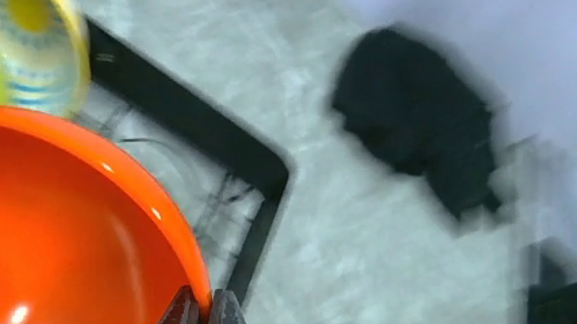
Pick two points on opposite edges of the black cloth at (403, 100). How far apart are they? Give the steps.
Physical size ≈ 21.7 cm
Endpoints: (348, 57), (494, 171)
Size in pixels = √((494 - 348)² + (171 - 57)²) = 185 px
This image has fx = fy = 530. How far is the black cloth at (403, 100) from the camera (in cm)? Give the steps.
Depth = focal length · physical size / size in pixels = 530 · 21.7 / 185 = 62.2 cm
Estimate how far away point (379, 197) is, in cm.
52.5
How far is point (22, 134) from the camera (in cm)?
14.2
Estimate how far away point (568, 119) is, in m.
0.701
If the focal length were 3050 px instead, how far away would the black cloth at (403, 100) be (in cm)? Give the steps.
Depth = focal length · physical size / size in pixels = 3050 · 21.7 / 185 = 357.8 cm
